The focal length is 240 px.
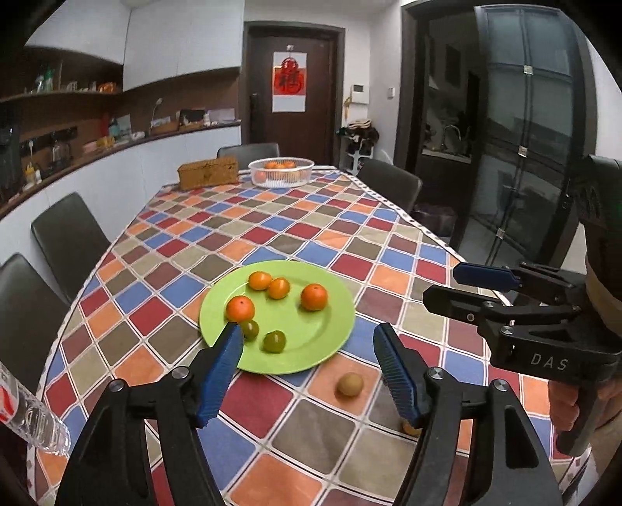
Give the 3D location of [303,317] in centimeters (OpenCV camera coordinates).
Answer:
(-0.8, 7.4, 33.3)

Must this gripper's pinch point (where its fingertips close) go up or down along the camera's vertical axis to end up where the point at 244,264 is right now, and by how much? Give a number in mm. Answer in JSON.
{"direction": "up", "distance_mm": 34}

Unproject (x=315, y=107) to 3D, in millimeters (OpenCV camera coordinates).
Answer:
(72, -1596, 2064)

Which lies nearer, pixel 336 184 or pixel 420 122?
pixel 336 184

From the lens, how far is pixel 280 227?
1.875 ft

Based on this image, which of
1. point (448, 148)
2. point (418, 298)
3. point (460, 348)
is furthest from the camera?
point (448, 148)

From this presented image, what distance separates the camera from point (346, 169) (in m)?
2.213

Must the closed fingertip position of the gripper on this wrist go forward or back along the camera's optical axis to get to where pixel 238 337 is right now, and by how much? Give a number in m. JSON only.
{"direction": "back", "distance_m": 0.019}

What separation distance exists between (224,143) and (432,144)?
2.238 metres

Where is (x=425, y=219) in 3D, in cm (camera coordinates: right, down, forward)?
(108.4, -41.7, 199.7)

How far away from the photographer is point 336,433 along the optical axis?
200 mm

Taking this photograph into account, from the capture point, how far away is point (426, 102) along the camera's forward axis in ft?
4.814

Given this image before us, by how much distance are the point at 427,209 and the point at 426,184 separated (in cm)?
24.9

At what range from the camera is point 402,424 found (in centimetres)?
20.3

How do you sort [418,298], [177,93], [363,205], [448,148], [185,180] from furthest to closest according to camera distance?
1. [448,148]
2. [177,93]
3. [185,180]
4. [363,205]
5. [418,298]

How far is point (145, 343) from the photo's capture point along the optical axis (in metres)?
0.276

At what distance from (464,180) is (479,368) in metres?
2.575

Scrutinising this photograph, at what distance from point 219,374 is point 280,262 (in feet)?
1.105

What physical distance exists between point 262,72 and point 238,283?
232.7 cm

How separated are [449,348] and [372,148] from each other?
214.6 cm

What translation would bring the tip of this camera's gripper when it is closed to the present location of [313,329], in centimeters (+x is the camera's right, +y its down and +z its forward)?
(0.7, 5.2, 18.4)

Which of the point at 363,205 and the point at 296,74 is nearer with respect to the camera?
the point at 363,205

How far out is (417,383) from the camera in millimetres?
72

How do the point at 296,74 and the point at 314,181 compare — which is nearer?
the point at 314,181

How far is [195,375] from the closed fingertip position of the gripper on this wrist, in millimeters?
69

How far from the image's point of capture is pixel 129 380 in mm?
222

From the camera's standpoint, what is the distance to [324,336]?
0.294 meters
